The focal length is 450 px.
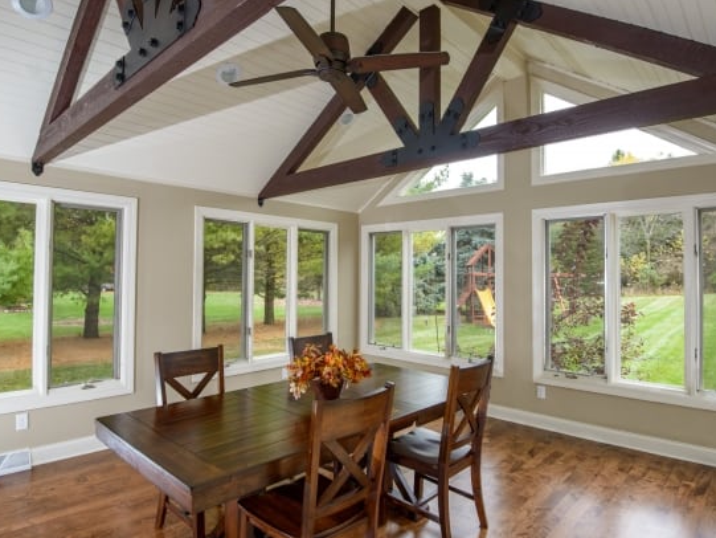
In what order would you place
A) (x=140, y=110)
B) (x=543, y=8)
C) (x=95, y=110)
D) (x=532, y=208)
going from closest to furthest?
(x=95, y=110) → (x=543, y=8) → (x=140, y=110) → (x=532, y=208)

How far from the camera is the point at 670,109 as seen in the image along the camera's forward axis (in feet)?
7.83

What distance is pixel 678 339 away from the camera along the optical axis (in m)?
3.93

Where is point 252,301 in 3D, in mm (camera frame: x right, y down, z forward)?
(-1213, 369, 5053)

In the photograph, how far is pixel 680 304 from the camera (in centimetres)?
388

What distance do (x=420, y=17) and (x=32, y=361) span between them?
4.15m

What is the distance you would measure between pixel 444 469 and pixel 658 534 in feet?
4.58

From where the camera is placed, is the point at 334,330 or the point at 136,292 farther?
the point at 334,330

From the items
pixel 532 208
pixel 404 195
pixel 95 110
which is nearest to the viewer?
pixel 95 110

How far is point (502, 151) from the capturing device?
3.03 m

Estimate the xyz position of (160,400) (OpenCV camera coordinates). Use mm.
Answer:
(-1208, 804, 2695)

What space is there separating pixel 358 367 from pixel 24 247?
9.81ft

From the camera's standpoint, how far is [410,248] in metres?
5.77

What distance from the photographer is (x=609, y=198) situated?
164 inches

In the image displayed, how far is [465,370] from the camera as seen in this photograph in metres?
2.41

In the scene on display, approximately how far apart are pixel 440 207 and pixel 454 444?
3399mm

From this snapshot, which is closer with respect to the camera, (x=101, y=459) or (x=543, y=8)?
(x=543, y=8)

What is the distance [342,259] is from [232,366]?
2.08 meters

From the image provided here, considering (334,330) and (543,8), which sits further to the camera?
(334,330)

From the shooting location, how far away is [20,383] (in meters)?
3.53

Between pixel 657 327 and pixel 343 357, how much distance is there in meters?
3.15

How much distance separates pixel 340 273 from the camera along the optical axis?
6019 mm

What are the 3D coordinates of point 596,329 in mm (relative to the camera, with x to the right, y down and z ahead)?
(2265, 574, 4348)
